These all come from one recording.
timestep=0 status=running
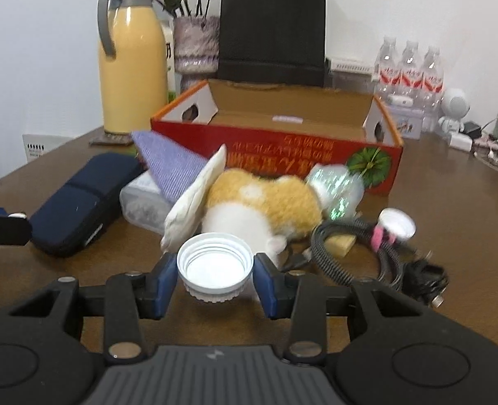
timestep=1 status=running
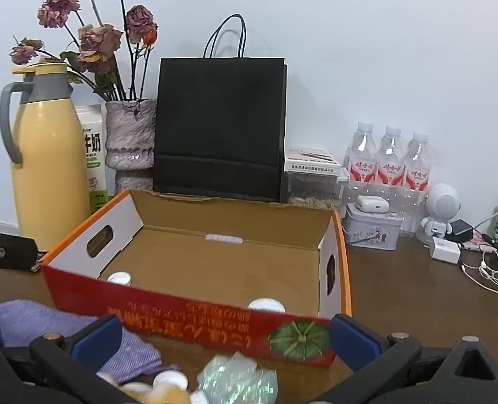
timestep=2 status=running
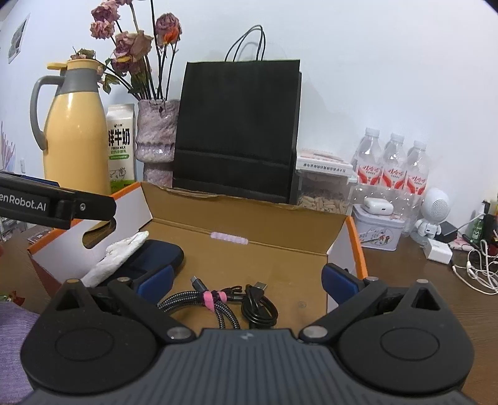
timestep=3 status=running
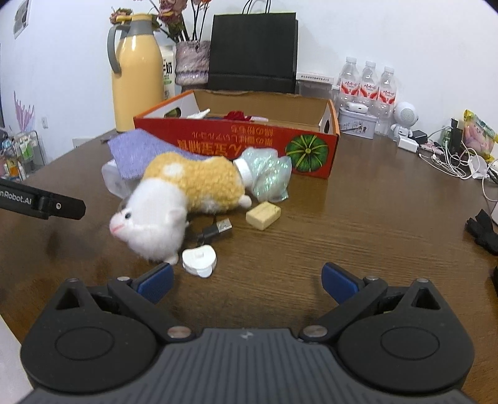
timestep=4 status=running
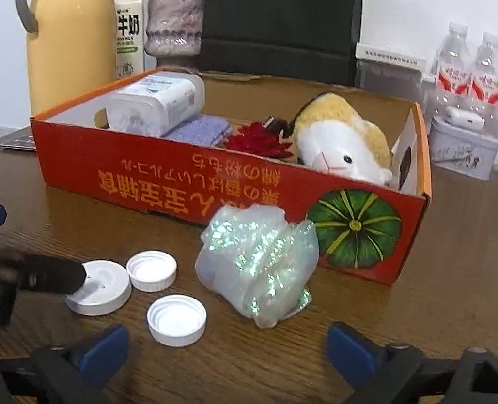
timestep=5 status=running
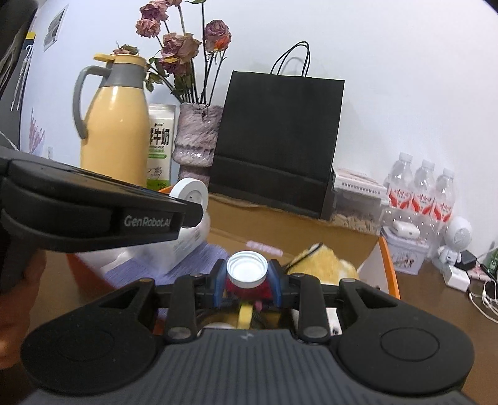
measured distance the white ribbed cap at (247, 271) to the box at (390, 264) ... 18 cm
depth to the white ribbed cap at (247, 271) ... 13 cm
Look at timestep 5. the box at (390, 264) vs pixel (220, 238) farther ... pixel (220, 238)
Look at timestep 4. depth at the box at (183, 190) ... 25 cm
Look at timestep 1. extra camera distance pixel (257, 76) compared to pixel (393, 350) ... 48 cm
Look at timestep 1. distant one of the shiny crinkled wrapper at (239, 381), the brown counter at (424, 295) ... the brown counter
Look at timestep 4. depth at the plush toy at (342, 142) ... 26 cm
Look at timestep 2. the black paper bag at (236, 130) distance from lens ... 43 cm
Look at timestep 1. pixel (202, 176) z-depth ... 63 cm
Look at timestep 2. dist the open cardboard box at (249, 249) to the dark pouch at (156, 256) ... 13 cm
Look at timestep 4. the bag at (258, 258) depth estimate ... 17 cm
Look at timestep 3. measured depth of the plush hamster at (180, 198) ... 19 cm
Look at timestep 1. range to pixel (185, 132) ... 61 cm
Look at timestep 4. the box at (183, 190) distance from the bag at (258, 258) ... 10 cm
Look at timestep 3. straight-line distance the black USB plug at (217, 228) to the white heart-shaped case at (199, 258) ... 3 cm
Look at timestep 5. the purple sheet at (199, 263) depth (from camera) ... 25 cm
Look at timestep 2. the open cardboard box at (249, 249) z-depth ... 32 cm
